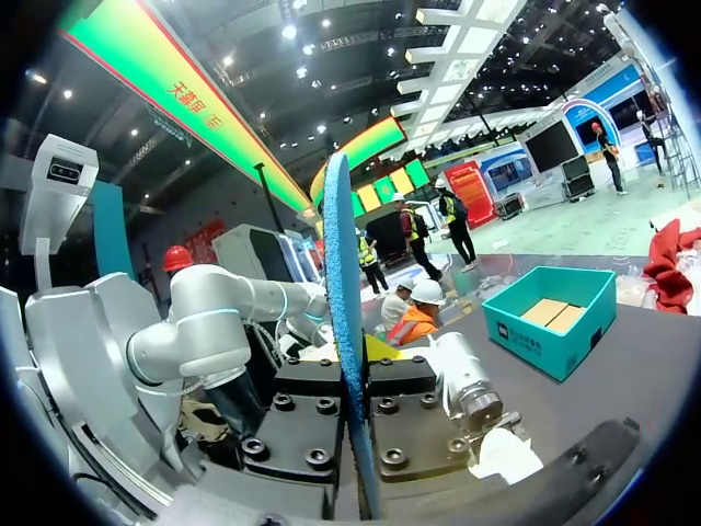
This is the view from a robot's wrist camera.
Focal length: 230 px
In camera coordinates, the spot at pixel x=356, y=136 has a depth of 7.412m.
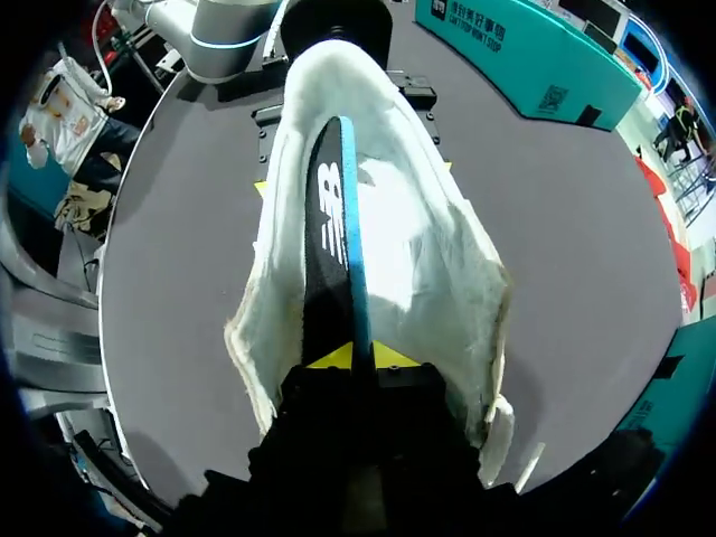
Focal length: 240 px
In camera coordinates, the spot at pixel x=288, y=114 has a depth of 0.088m.
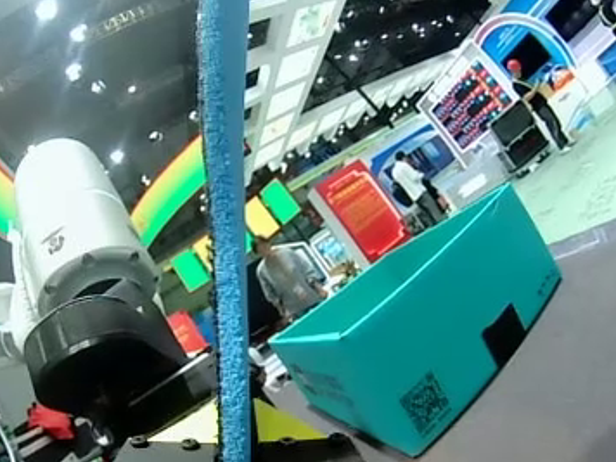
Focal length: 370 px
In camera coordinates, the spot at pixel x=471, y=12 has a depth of 7.901m.
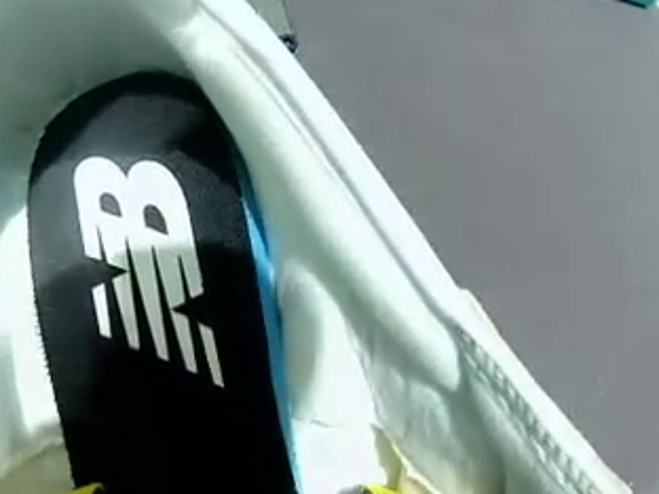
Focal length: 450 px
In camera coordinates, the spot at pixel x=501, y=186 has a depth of 0.188m.
